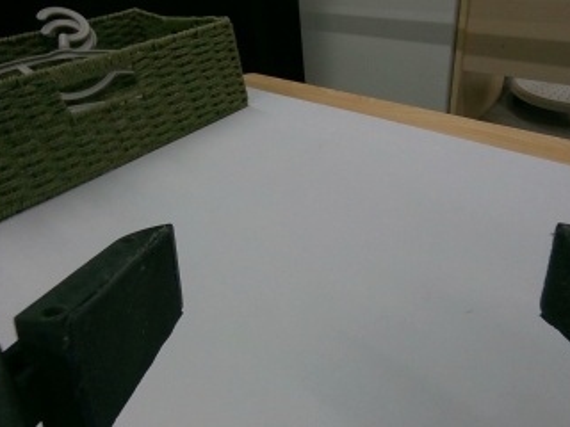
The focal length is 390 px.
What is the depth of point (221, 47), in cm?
50.7
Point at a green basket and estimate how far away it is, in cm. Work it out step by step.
Pixel: (31, 146)
Opposite edges: (59, 63), (108, 170)
Size in the image = √((108 − 59)² + (170 − 63)²) = 118 px
Physical size ≈ 11.8 cm
Distance = focal length × physical size ÷ size in the image = 390 × 11.8 ÷ 118 = 39.0 cm
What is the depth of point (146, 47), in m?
0.437
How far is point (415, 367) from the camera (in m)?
0.228
